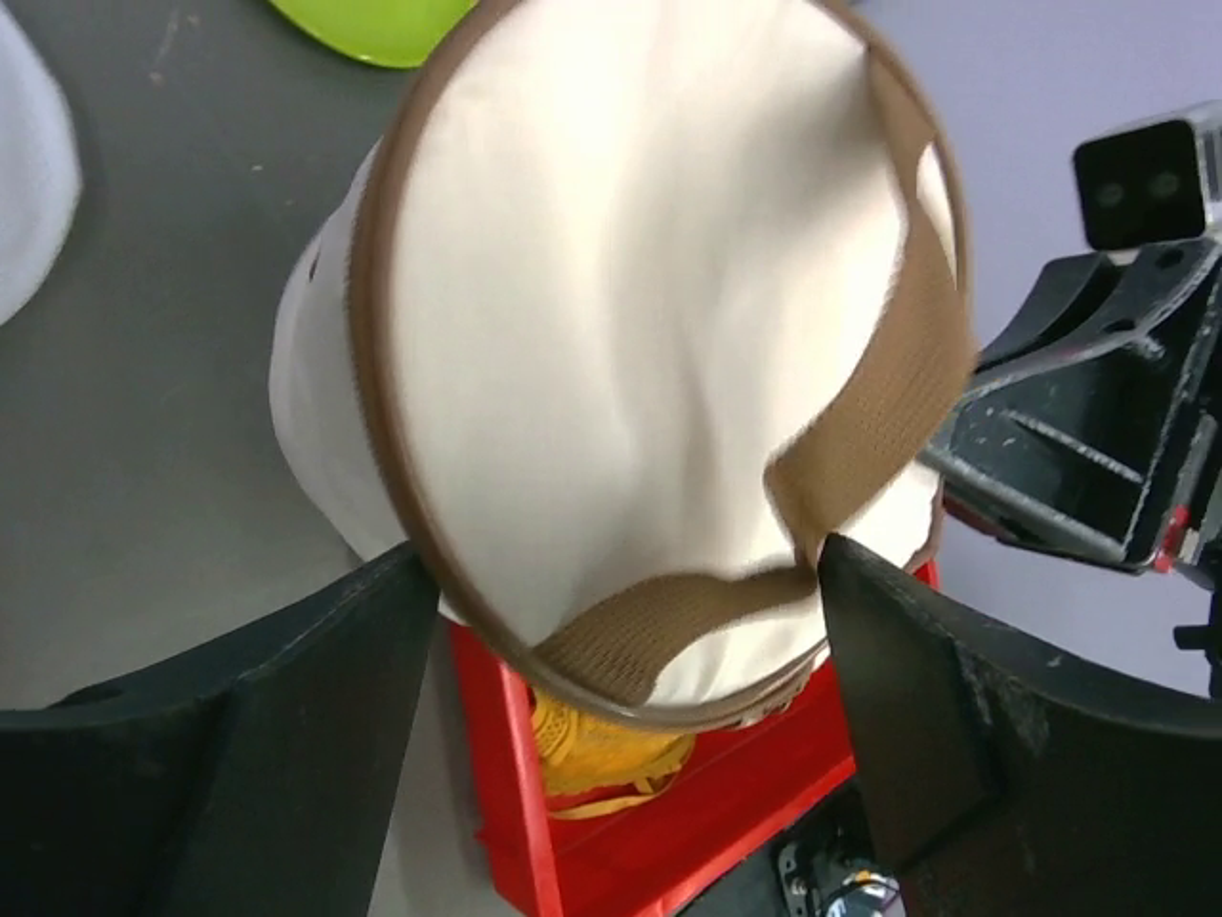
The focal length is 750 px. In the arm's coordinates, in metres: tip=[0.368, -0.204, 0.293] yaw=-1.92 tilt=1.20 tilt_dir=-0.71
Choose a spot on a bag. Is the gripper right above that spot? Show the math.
Bag: pixel (655, 342)
Spot straight below the gripper: (625, 555)
Error right in the picture ≈ -0.003 m
Error up in the picture ≈ 0.040 m
Picture right, in the arm's axes = (cos(yaw), sin(yaw)) = (cos(-1.92), sin(-1.92)) = (-0.342, -0.940)
Picture up, in the arm's axes = (-sin(yaw), cos(yaw)) = (0.940, -0.342)
Move = error right * picture right + error up * picture up = -0.003 * (-0.342, -0.940) + 0.040 * (0.940, -0.342) = (0.039, -0.011) m
Target = tip + move = (0.368, -0.204) + (0.039, -0.011) = (0.407, -0.215) m
Distance to move = sqrt(0.039^2 + (-0.011)^2) = 0.041 m
Lined up (within 0.02 m)? 0.041 >= 0.02, so no
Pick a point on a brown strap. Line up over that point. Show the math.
Brown strap: pixel (909, 377)
Spot straight below the gripper: (625, 555)
Error right in the picture ≈ 0.028 m
Error up in the picture ≈ 0.031 m
Picture right, in the arm's axes = (cos(yaw), sin(yaw)) = (cos(-1.92), sin(-1.92)) = (-0.342, -0.940)
Picture up, in the arm's axes = (-sin(yaw), cos(yaw)) = (0.940, -0.342)
Move = error right * picture right + error up * picture up = 0.028 * (-0.342, -0.940) + 0.031 * (0.940, -0.342) = (0.020, -0.037) m
Target = tip + move = (0.368, -0.204) + (0.020, -0.037) = (0.388, -0.241) m
Distance to move = sqrt(0.020^2 + (-0.037)^2) = 0.042 m
Lined up already (within 0.02 m)? 0.042 >= 0.02, so no
